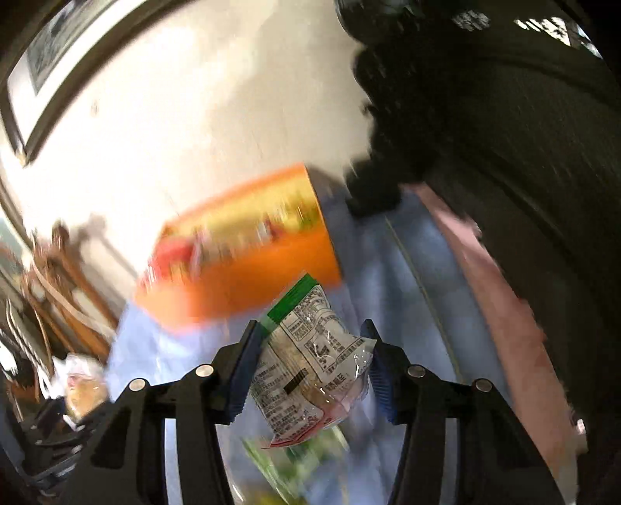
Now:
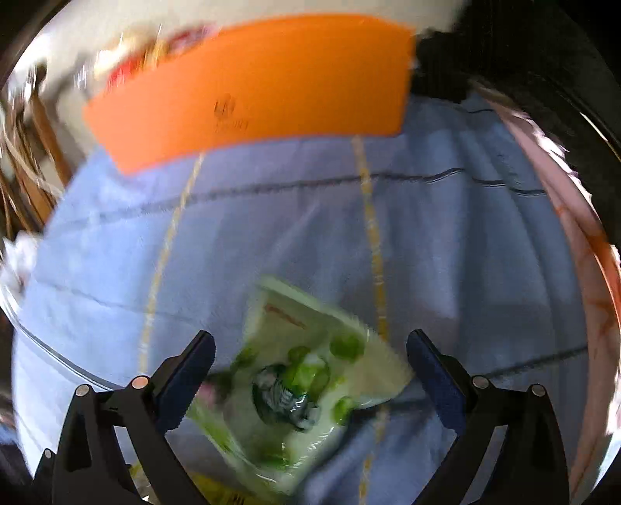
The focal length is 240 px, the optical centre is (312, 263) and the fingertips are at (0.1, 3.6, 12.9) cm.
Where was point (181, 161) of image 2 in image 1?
[212, 323]
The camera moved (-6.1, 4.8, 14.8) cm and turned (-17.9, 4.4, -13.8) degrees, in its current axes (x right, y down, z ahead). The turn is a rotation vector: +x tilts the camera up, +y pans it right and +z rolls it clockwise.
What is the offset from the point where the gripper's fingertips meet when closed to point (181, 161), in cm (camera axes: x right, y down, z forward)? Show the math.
Match in image 1: (212, 323)
Lens distortion: too large to triangulate
Depth by eye ~ 20.5 cm
Right of the camera ~ -13.6 cm
Down from the camera ~ -10.6 cm
From the fingertips = (right, down, depth) - fingertips = (-13.6, -10.6, 20.5) - (0.1, 3.6, 12.9) = (-13.7, -14.2, 7.6) cm
If I closed now, would that point be between the fingertips? no
